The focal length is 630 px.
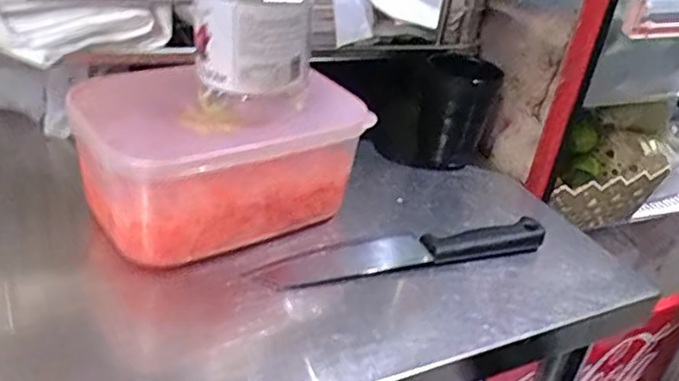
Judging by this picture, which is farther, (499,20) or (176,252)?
(499,20)

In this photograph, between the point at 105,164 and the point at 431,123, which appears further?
the point at 431,123

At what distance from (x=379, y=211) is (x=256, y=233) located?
130 millimetres

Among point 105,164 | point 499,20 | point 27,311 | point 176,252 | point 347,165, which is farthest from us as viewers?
point 499,20

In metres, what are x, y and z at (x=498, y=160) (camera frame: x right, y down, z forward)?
(0.184, -0.034, 0.737)

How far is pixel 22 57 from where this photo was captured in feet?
1.762

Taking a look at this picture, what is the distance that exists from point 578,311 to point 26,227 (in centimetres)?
50.2

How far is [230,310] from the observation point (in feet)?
1.520

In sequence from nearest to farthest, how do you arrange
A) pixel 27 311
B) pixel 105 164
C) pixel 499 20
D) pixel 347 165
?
pixel 105 164, pixel 347 165, pixel 27 311, pixel 499 20

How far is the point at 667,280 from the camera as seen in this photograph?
119.4 centimetres

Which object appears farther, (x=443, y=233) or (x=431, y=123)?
(x=431, y=123)

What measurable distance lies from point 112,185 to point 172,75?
14.9 cm

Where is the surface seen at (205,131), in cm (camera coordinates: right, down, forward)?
(-10.1, -4.4, 47.7)

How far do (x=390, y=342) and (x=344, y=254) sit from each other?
0.101 meters

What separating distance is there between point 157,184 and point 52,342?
31.5cm

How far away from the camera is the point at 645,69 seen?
0.749 metres

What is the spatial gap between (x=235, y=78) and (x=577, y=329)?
0.334 meters

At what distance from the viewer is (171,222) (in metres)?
0.463

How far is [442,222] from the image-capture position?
1.934ft

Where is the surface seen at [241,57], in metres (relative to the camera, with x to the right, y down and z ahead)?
(-0.072, -0.098, 0.465)

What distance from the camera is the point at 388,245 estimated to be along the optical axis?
0.545m

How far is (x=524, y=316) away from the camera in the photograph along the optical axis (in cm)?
49.3

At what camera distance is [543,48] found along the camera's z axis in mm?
640
